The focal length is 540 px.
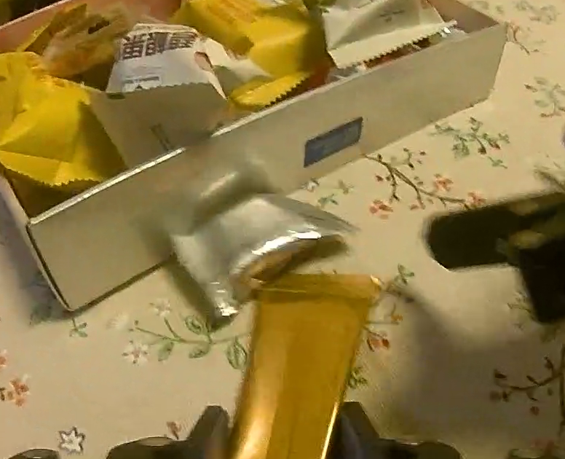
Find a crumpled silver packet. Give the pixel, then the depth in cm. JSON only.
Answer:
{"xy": [242, 235], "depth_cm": 19.7}

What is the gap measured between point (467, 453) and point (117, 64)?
186mm

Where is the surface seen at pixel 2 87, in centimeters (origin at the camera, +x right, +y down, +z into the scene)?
(-13.2, -7.0, 22.8)

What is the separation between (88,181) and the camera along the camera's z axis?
20.7 centimetres

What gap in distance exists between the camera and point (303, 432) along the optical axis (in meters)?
0.140

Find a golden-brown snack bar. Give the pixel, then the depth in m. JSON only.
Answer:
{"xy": [296, 368], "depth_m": 0.154}

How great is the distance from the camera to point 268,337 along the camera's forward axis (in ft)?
0.531

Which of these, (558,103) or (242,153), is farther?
(558,103)

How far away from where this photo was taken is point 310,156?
227 mm

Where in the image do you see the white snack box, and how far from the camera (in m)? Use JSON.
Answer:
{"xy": [417, 105], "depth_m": 0.255}

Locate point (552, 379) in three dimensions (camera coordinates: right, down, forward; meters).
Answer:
(0.094, 0.050, 0.168)

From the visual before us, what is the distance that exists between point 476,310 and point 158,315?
11.8cm

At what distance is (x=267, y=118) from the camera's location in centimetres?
19.9

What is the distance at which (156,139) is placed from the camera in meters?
0.195

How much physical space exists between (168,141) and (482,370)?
137 millimetres

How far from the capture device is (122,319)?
7.71 inches

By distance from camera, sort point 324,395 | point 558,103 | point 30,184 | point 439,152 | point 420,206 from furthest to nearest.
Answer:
point 558,103 > point 439,152 > point 420,206 > point 30,184 > point 324,395

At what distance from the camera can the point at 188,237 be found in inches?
8.10

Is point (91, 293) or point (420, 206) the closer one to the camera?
point (91, 293)

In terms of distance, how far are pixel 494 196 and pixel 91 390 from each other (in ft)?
0.613
